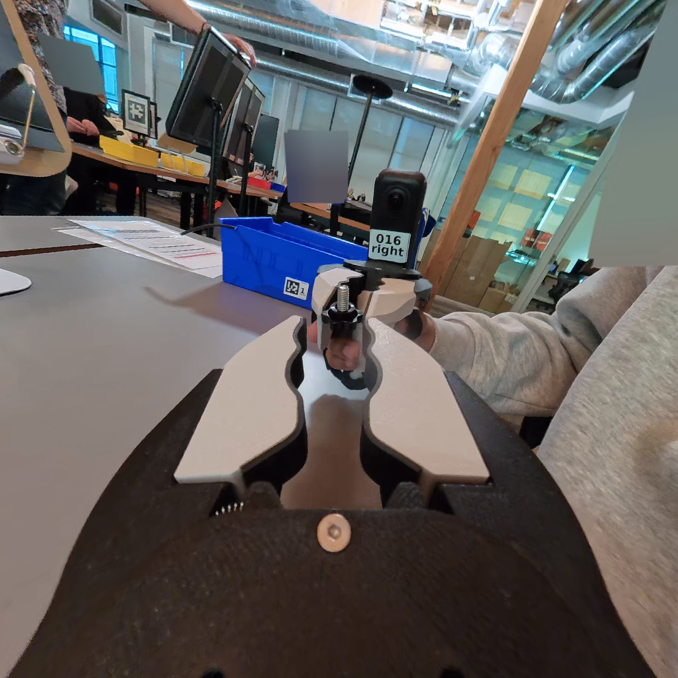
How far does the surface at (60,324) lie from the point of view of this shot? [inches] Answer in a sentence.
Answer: Relative to the camera, the surface at (60,324) sits at a depth of 11.0 inches.
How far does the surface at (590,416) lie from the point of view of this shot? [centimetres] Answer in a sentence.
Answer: Seen from the camera, the surface at (590,416) lies at a depth of 20.8 centimetres.
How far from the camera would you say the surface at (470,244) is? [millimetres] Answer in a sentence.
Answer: The distance between the lens and the surface at (470,244) is 4060 millimetres.
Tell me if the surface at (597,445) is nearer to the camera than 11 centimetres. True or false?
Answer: False
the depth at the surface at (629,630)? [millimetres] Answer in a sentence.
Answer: The surface at (629,630) appears at a camera distance of 157 millimetres.
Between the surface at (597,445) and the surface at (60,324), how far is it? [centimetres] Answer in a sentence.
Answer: The surface at (60,324) and the surface at (597,445) sit about 46.9 centimetres from each other.
